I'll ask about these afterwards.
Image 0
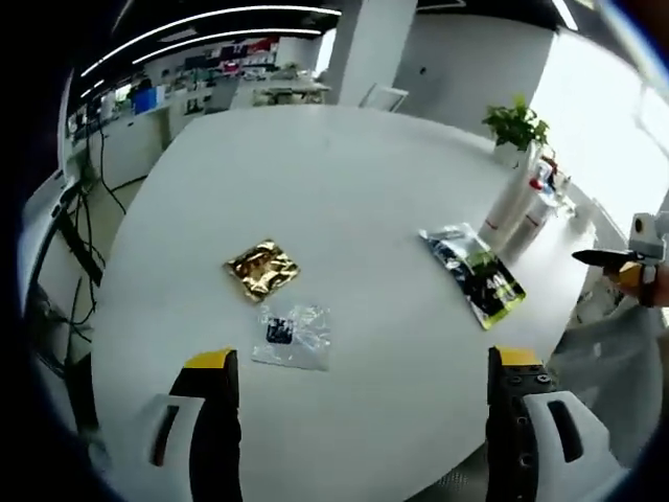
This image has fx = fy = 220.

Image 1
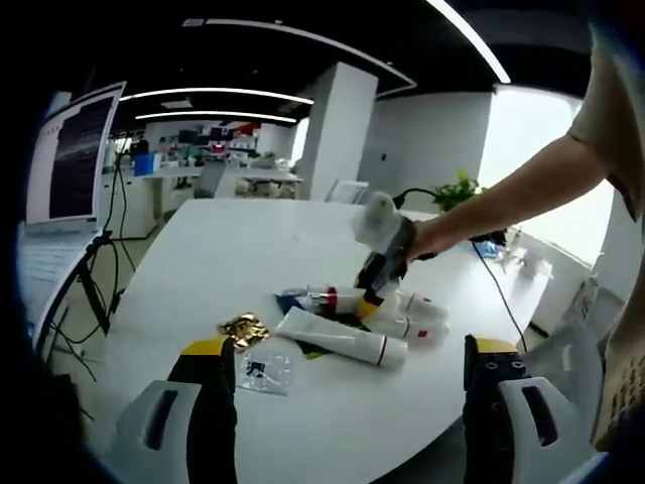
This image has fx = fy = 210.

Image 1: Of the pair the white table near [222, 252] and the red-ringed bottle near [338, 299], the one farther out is the white table.
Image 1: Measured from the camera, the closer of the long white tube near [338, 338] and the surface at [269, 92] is the long white tube near [338, 338].
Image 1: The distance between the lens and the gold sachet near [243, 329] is 273 millimetres.
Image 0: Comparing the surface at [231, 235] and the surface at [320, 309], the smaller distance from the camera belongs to the surface at [320, 309].
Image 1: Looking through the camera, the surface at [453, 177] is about 2412 millimetres away.
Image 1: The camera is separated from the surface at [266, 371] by 219 millimetres.
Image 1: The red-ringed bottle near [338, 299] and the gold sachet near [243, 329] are 159 millimetres apart.
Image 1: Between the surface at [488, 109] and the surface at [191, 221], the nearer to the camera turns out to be the surface at [191, 221].
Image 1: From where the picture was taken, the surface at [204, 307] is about 287 millimetres away.
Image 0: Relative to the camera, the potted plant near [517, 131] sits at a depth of 675 millimetres.
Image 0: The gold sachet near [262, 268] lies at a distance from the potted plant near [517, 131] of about 1108 millimetres.
